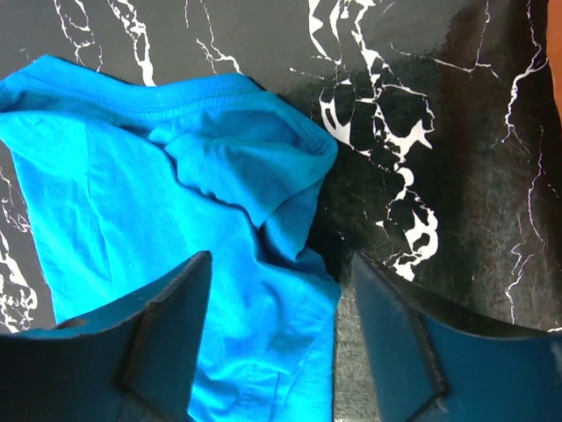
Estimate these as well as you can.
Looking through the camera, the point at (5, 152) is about 256 mm away.
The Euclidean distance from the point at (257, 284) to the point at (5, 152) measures 223 mm.
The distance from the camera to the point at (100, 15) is 202 mm.
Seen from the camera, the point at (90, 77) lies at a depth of 213 mm.
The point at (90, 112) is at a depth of 207 mm.
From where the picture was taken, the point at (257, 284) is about 190 mm away.
